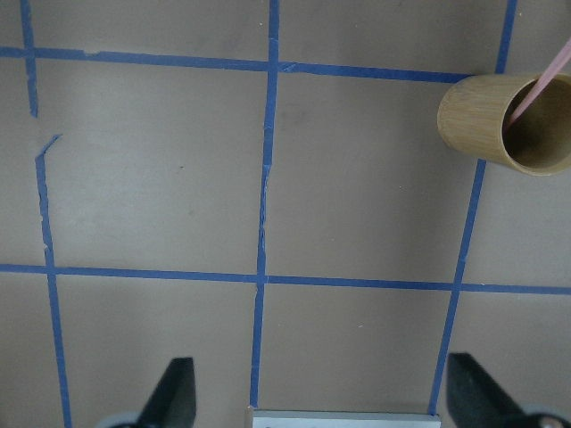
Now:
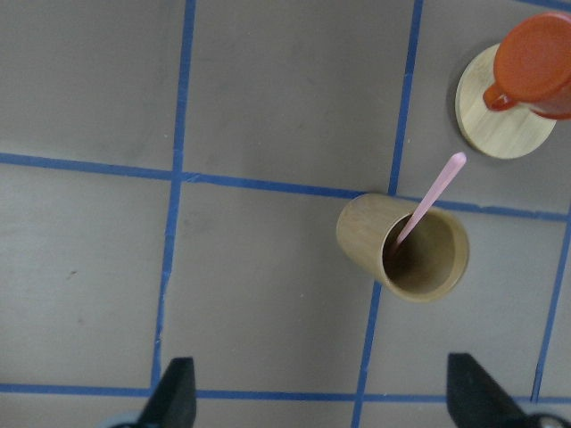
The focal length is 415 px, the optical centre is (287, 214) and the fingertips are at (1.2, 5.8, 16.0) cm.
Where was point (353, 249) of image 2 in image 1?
[461, 130]
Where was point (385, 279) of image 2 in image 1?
[505, 154]
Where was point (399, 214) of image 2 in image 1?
[522, 81]
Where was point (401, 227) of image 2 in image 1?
[521, 99]
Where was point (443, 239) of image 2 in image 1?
[568, 111]
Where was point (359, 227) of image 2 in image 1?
[470, 105]
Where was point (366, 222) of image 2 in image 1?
[478, 98]
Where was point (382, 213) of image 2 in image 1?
[499, 85]
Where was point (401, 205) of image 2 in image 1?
[520, 75]
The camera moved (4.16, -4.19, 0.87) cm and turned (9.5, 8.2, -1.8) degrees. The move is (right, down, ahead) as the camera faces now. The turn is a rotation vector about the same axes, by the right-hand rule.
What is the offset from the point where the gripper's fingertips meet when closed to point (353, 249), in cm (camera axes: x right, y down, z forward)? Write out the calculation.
Match in image 1: (461, 130)
Lens distortion: small
With the camera's turn undone = (461, 130) rotated by (-9.5, -8.2, 1.8) degrees = (394, 207)
Disparity in y = 207 - 249 = -42 px
Pixels from centre = 207 - 214 = -7 px
Depth = (focal length * move down - pixels from centre * move ahead) / disparity = (415 * (-4.19) - (-7) * 0.87) / (-42) = (-1738.85 - (-6.09)) / (-42) = -1732.76 / (-42) = 41.3 cm
Right of the camera = (x - centre x) * depth / focal length = (353 - 287) * 41.3 / 415 = 6.6 cm
Down from the camera = (y - centre y) * depth / focal length = (249 - 214) * 41.3 / 415 = 3.5 cm
Offset = (right, down, depth) - fingertips = (6.6, 3.5, 41.3) - (1.2, 5.8, 16.0) = (5.4, -2.3, 25.3) cm
Would closing now pinch that exact spot? no
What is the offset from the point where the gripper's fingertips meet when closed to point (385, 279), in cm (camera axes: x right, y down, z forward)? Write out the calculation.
Match in image 1: (505, 154)
Lens distortion: small
With the camera's turn undone = (505, 154) rotated by (-9.5, -8.2, 1.8) degrees = (433, 230)
Disparity in y = 230 - 279 = -49 px
Pixels from centre = 230 - 214 = 16 px
Depth = (focal length * move down - pixels from centre * move ahead) / disparity = (415 * (-4.19) - 16 * 0.87) / (-49) = (-1738.85 - 13.92) / (-49) = -1752.77 / (-49) = 35.8 cm
Right of the camera = (x - centre x) * depth / focal length = (385 - 287) * 35.8 / 415 = 8.5 cm
Down from the camera = (y - centre y) * depth / focal length = (279 - 214) * 35.8 / 415 = 5.6 cm
Offset = (right, down, depth) - fingertips = (8.5, 5.6, 35.8) - (1.2, 5.8, 16.0) = (7.3, -0.2, 19.8) cm
Would closing now pinch that exact spot? no
